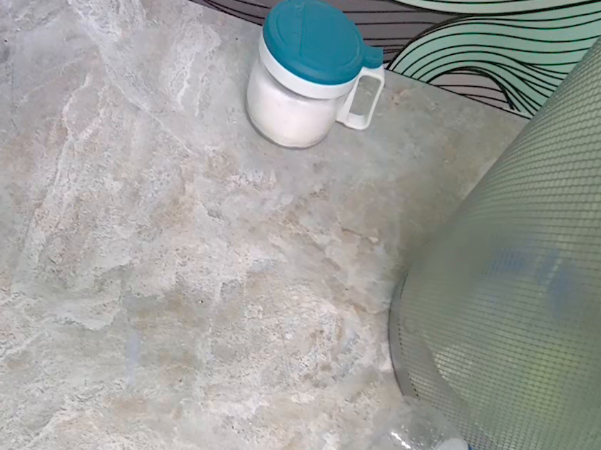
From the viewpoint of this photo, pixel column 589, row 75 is 23cm away.
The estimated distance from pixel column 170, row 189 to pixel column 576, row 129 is 27cm.
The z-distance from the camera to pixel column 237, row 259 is 37cm.
